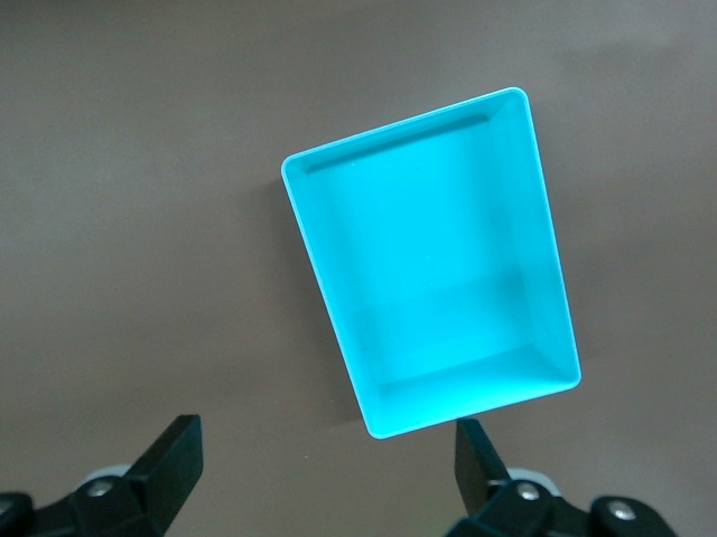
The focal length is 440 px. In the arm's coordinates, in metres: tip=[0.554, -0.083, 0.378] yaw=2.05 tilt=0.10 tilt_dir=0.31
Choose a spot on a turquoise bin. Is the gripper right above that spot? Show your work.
Turquoise bin: at (421, 212)
Going straight down, the gripper lands at: (354, 254)
Gap right in the picture ≈ 0.083 m
Gap up in the picture ≈ 0.051 m
Picture right, in the arm's axes = (cos(yaw), sin(yaw)) = (cos(2.05), sin(2.05)) = (-0.461, 0.887)
Picture up, in the arm's axes = (-sin(yaw), cos(yaw)) = (-0.887, -0.461)
Move = gap right * picture right + gap up * picture up = 0.083 * (-0.461, 0.887) + 0.051 * (-0.887, -0.461) = (-0.084, 0.050) m
New position = tip + move = (0.554, -0.083) + (-0.084, 0.050) = (0.470, -0.033) m
Distance to move = sqrt((-0.084)^2 + 0.050^2) = 0.098 m
Lined up (within 0.02 m)? 0.098 >= 0.02, so no
